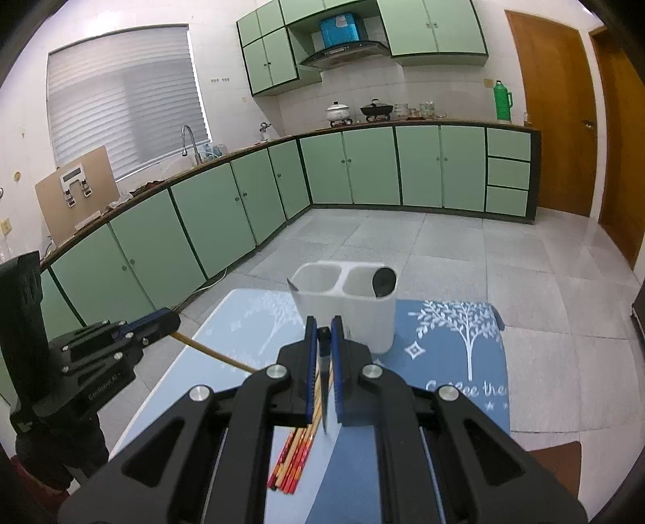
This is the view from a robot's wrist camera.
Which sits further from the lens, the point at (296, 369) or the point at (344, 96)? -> The point at (344, 96)
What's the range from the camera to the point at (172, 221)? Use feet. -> ~4.2 feet
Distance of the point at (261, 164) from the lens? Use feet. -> ~6.0 feet
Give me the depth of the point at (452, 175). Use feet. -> ~5.4 feet
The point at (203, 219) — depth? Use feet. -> ~4.8 feet
